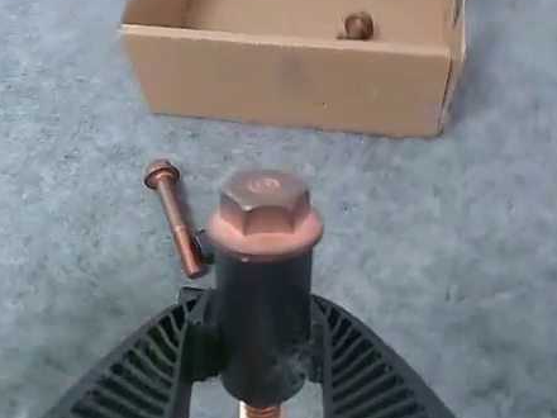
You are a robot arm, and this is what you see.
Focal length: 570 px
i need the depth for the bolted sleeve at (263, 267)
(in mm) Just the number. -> 105
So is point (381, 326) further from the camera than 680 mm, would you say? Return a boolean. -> false
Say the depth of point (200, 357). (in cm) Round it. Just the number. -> 12
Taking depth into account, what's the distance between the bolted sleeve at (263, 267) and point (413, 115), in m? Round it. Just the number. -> 0.24
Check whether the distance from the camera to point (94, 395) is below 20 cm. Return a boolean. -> true
